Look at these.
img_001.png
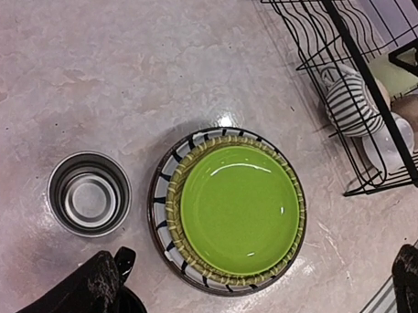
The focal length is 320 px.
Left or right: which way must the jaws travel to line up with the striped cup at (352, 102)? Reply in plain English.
Compared with the jaws, the striped cup at (352, 102) is off to the right.
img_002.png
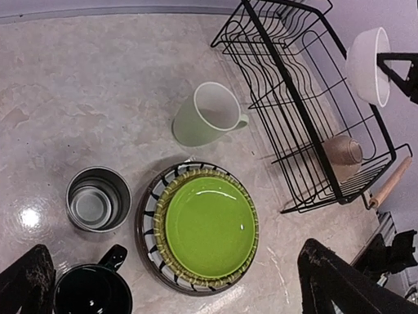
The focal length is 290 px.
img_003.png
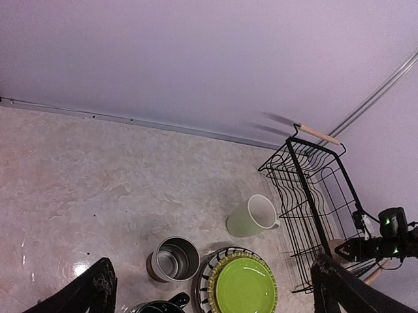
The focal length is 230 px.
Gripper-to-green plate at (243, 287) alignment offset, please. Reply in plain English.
To aim the arm at the green plate at (243, 287), jog it 68 mm right and 334 mm down.
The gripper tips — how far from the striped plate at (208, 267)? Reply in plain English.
Straight-line range from the fingertips to the striped plate at (208, 267): 360 mm.
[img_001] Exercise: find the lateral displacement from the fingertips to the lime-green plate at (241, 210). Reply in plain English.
The side offset from the fingertips to the lime-green plate at (241, 210) works out to 11 mm left.
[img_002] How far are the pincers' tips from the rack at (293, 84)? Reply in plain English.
Distance from the claw tips to the rack at (293, 84) is estimated at 417 mm.
